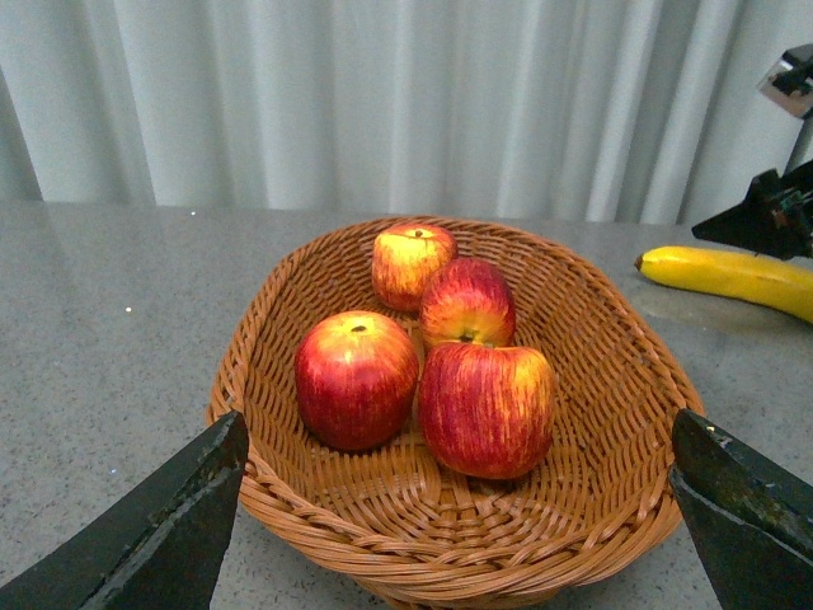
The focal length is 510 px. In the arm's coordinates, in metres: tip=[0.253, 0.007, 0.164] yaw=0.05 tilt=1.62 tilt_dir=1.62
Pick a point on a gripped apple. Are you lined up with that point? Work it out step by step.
Gripped apple: at (357, 359)
Spot straight below the gripper: below the picture
Gap right in the picture ≈ -0.030 m
Gap up in the picture ≈ 0.136 m
Picture right, in the arm's axes = (cos(yaw), sin(yaw)) = (cos(0.05), sin(0.05)) = (0.999, 0.050)
Picture up, in the arm's axes = (-sin(yaw), cos(yaw)) = (-0.050, 0.999)
Move = gap right · picture right + gap up · picture up = -0.030 · (0.999, 0.050) + 0.136 · (-0.050, 0.999) = (-0.037, 0.134) m
New position = tip + move = (0.253, 0.007) + (-0.037, 0.134) = (0.216, 0.141) m
Length of the move = √((-0.037)² + 0.134²) = 0.139 m
Lined up (within 0.02 m)? 0.139 ≥ 0.02, so no
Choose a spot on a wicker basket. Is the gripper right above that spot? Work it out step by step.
Wicker basket: at (526, 552)
Spot straight below the gripper: below the picture
Gap right in the picture ≈ 0.032 m
Gap up in the picture ≈ 0.027 m
Picture right, in the arm's axes = (cos(yaw), sin(yaw)) = (cos(0.05), sin(0.05)) = (0.999, 0.050)
Picture up, in the arm's axes = (-sin(yaw), cos(yaw)) = (-0.050, 0.999)
Move = gap right · picture right + gap up · picture up = 0.032 · (0.999, 0.050) + 0.027 · (-0.050, 0.999) = (0.031, 0.029) m
New position = tip + move = (0.253, 0.007) + (0.031, 0.029) = (0.284, 0.036) m
Length of the move = √(0.031² + 0.029²) = 0.042 m
Lined up (within 0.02 m)? 0.042 ≥ 0.02, so no
